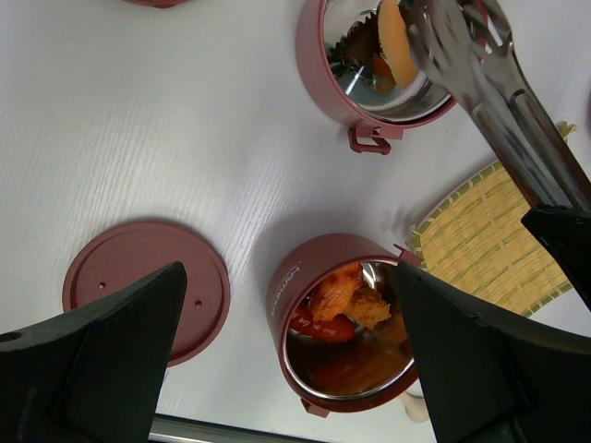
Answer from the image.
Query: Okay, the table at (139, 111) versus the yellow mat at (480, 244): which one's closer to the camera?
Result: The table, I think.
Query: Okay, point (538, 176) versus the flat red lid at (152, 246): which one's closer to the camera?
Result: Point (538, 176), I think.
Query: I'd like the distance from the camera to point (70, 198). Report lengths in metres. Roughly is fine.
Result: It's about 0.30 m away.
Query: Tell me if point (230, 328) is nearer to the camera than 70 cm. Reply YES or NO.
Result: YES
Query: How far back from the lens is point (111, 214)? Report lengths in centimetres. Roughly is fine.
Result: About 31 cm from the camera.
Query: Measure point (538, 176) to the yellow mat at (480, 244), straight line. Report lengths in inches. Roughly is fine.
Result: My estimate is 9 in.
